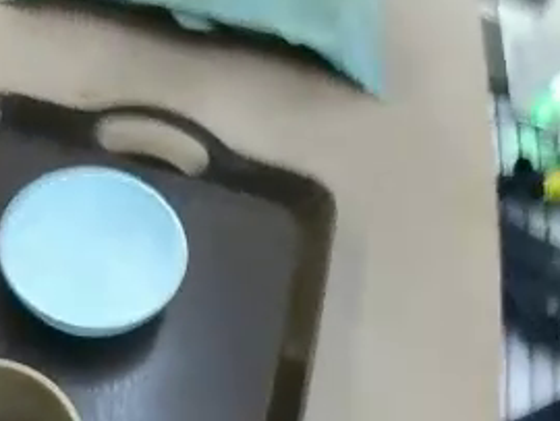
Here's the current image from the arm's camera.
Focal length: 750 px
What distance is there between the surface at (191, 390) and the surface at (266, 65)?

I get 12.4 inches.

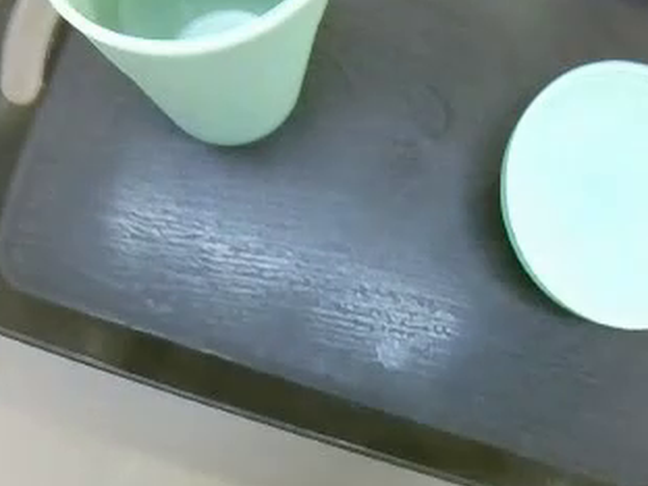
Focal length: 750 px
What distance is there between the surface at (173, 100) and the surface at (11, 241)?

I get 5.5 inches.

